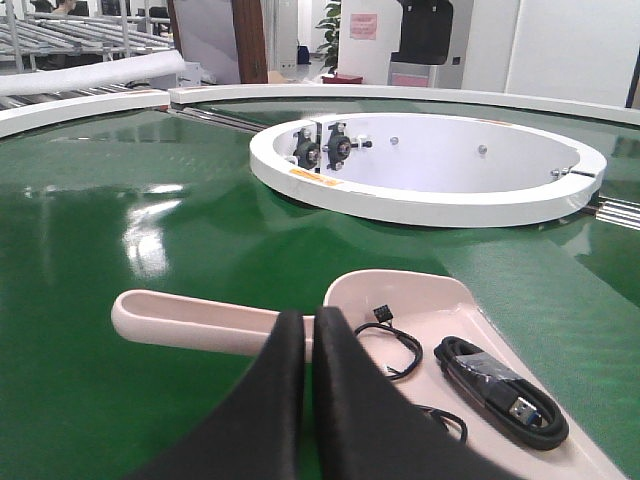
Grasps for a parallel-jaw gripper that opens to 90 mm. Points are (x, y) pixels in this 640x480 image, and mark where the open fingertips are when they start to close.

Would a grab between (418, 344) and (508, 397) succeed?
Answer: No

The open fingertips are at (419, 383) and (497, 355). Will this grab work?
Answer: Yes

